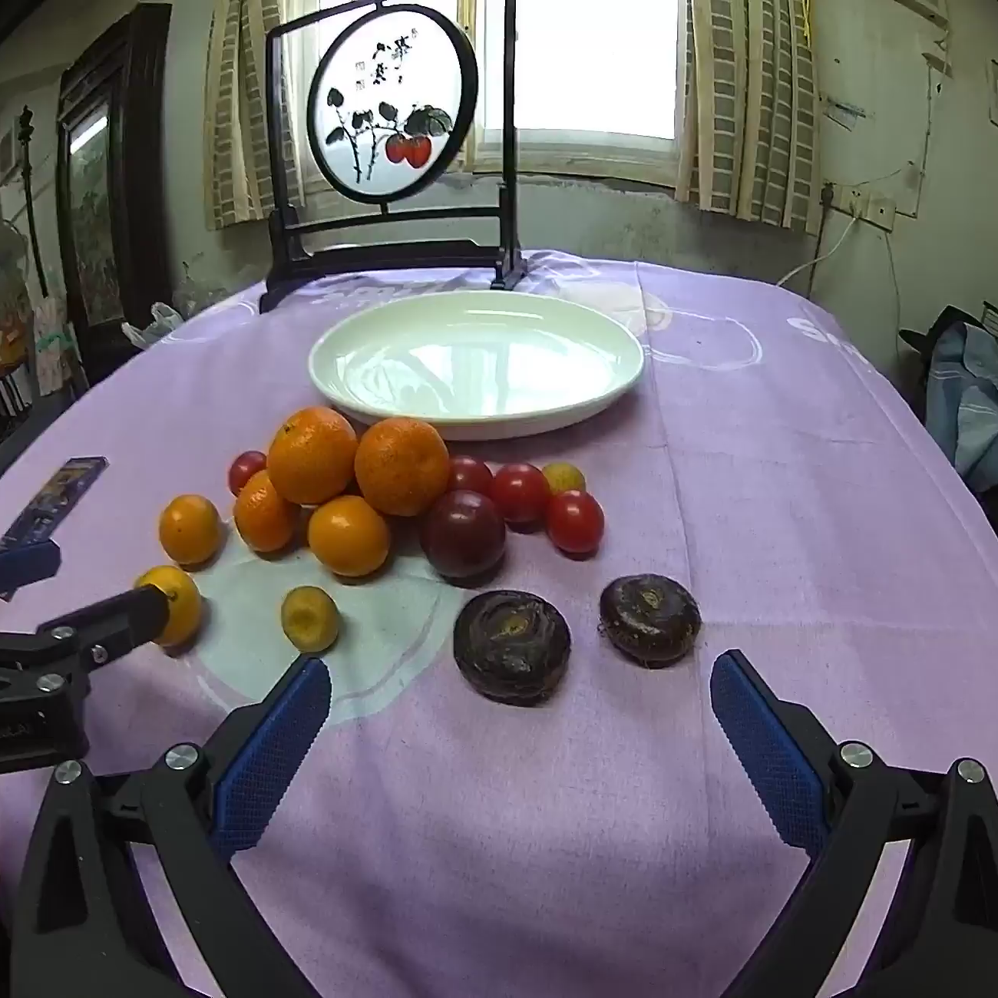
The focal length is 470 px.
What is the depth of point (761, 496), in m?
0.25
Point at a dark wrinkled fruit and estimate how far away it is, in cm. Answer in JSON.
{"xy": [510, 639], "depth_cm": 16.6}
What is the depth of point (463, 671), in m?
0.17
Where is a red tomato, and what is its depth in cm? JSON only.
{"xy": [573, 514], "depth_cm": 21.4}
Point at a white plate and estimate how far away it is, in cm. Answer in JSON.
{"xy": [484, 365], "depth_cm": 36.5}
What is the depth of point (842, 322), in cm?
95.9
